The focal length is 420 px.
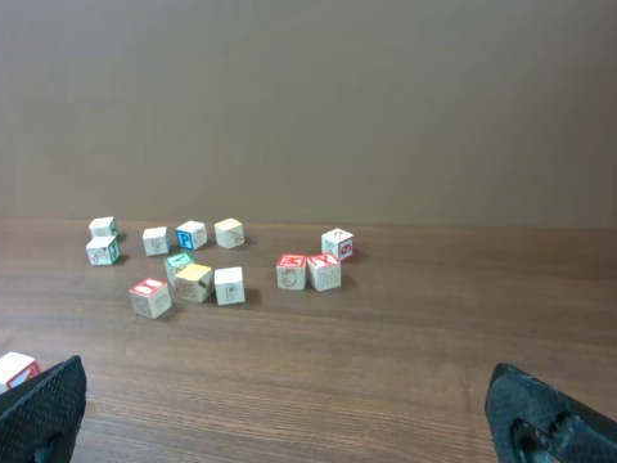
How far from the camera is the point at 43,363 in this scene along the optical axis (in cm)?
37.8

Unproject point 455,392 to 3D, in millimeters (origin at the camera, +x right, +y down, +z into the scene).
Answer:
(115, 127, 332)

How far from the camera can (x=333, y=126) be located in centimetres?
58.2

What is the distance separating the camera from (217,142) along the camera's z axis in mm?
617

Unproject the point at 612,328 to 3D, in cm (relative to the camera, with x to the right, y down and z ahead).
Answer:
(27.9, 8.9, 39.5)

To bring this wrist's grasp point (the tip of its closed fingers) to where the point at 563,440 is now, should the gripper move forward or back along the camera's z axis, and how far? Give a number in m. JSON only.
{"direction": "back", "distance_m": 0.023}

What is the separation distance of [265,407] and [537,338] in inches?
9.89

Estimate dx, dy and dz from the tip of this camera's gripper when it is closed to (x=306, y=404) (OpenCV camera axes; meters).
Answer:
(0.004, 0.101, 0.232)

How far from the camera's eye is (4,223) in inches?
28.18

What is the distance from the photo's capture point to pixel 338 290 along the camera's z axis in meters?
0.473

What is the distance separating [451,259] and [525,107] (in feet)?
0.701

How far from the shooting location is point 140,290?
43.6cm

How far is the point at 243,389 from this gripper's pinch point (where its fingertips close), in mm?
270

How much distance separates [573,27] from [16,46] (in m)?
0.754

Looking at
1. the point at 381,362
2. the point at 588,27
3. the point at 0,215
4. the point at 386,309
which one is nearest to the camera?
the point at 381,362

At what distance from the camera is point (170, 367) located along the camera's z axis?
369 mm

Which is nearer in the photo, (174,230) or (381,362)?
(381,362)

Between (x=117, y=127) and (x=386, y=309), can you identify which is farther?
(x=117, y=127)

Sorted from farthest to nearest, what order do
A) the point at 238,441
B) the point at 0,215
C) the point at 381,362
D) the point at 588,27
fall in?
the point at 0,215
the point at 588,27
the point at 381,362
the point at 238,441

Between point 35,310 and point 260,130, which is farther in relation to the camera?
point 260,130

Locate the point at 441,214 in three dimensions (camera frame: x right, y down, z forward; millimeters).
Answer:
(192, -25, 614)

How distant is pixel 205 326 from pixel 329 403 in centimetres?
15.9

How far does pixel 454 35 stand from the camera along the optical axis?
1.683 feet

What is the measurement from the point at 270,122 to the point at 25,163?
443mm

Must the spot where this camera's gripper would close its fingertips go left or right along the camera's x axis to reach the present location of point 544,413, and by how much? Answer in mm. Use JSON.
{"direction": "right", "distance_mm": 48}

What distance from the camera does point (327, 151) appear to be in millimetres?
598

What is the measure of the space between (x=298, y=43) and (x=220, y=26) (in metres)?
0.108
